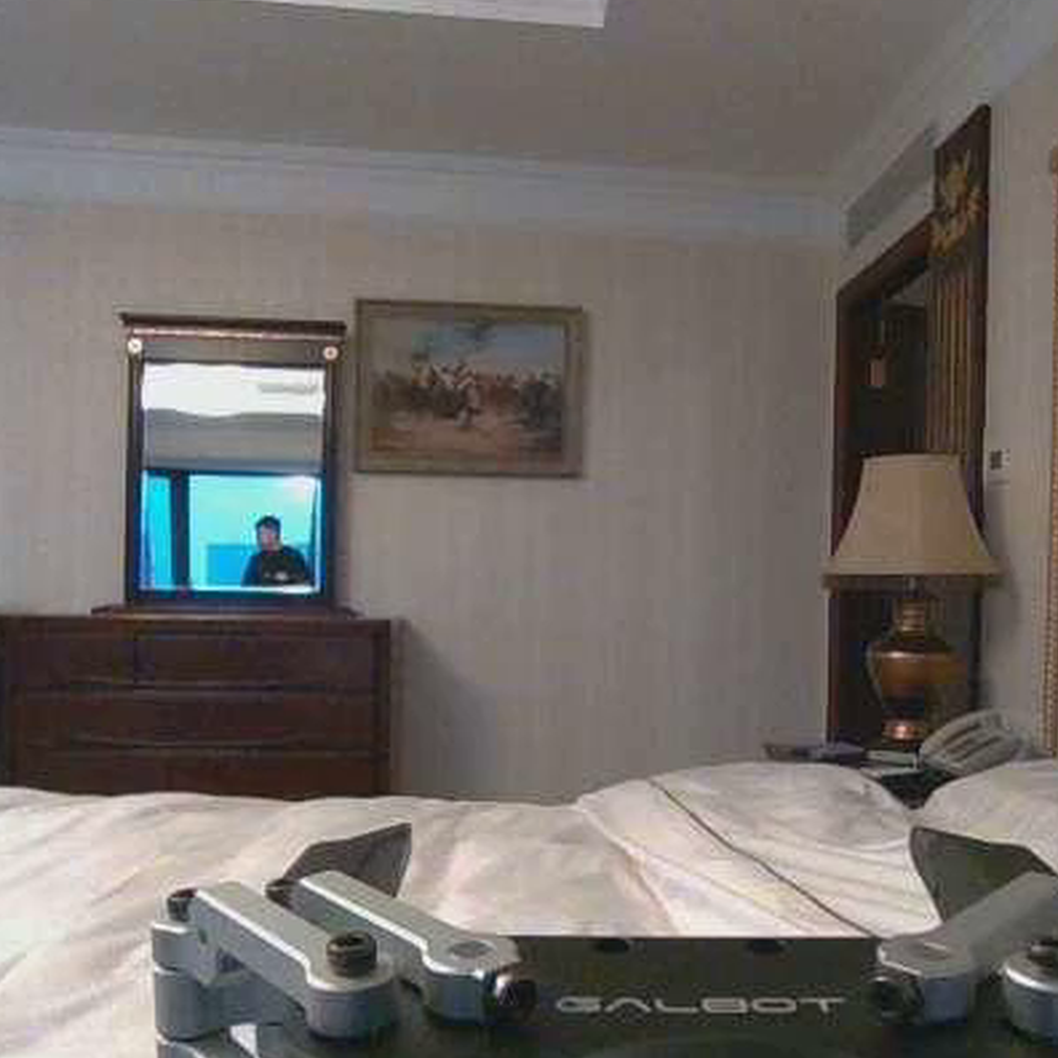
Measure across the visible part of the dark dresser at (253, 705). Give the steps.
Real size ≈ 112.4 cm
Edges: (4, 705), (388, 705)
Size in the image = 388 − 4 = 384 px
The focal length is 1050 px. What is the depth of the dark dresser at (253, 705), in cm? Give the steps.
Depth = focal length × real size / size in the image = 1050 × 112.4 / 384 = 307.3 cm
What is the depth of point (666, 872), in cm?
118.0
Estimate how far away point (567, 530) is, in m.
3.78
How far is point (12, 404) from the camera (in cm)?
352.8
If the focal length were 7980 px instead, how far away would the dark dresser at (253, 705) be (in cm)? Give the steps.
Depth = focal length × real size / size in the image = 7980 × 112.4 / 384 = 2335.8 cm
